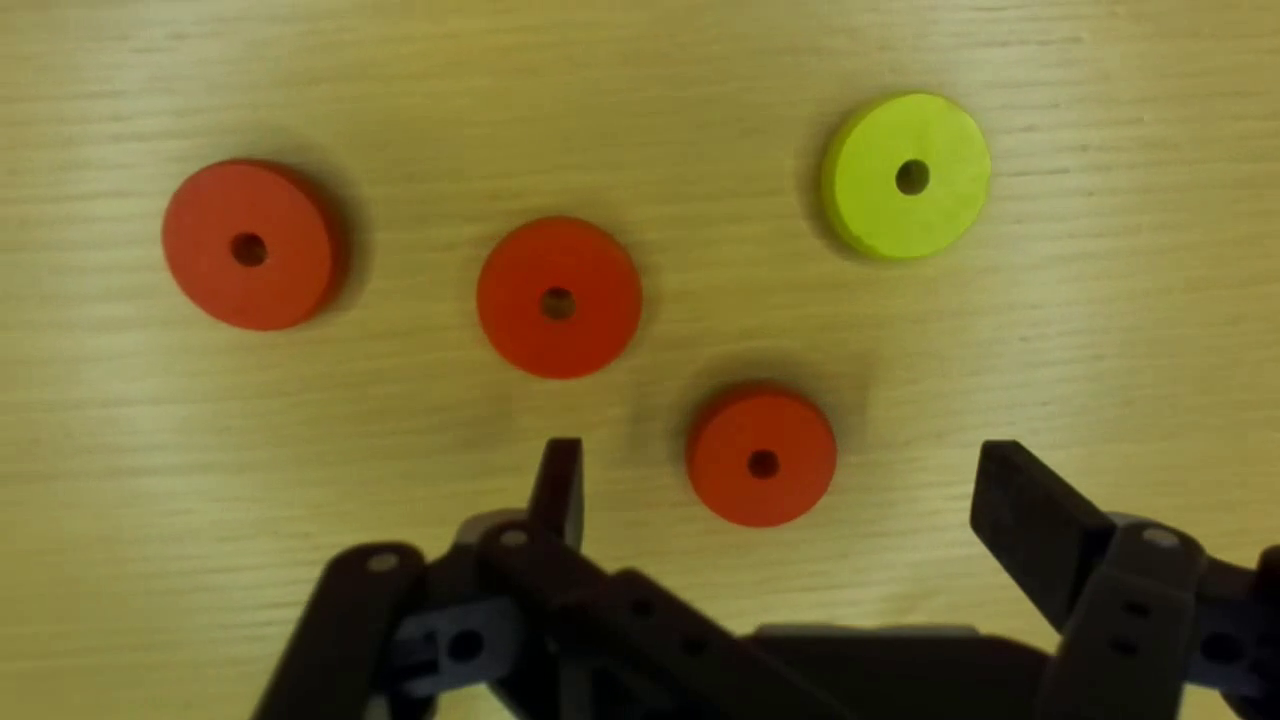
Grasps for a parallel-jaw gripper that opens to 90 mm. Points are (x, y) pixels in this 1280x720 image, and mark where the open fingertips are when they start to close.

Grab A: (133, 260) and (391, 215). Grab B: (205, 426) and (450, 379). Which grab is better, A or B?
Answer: A

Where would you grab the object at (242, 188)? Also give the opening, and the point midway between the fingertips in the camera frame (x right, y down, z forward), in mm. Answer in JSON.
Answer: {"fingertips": [[208, 108], [315, 365]], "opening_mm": 59, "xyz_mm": [-85, -27, 165]}

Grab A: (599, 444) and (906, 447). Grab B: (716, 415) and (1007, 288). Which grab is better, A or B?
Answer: A

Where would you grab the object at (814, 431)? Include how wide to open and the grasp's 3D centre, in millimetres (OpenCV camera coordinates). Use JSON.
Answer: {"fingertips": [[652, 497], [860, 393]], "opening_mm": 59, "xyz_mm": [28, 21, 186]}

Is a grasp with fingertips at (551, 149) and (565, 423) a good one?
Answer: Yes

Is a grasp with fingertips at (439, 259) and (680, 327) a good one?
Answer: Yes

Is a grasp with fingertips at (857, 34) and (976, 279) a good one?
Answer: Yes

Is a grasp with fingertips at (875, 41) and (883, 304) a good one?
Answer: Yes

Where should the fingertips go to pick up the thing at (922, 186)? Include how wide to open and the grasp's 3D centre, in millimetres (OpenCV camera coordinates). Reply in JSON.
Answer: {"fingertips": [[873, 298], [919, 44]], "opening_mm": 57, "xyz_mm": [58, -43, 169]}

